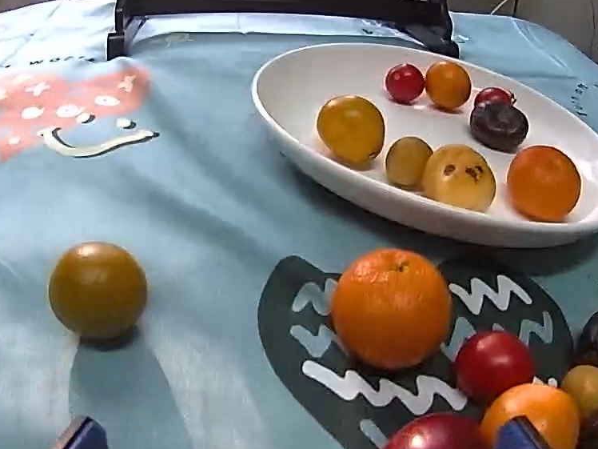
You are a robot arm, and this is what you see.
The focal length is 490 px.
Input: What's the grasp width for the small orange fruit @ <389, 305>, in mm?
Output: 45 mm.
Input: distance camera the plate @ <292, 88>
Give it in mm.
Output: 323 mm.
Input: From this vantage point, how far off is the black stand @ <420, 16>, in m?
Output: 0.495 m.
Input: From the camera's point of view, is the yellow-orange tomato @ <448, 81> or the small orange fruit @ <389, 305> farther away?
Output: The yellow-orange tomato.
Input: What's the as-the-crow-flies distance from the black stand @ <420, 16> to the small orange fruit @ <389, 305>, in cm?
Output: 46.3 cm.
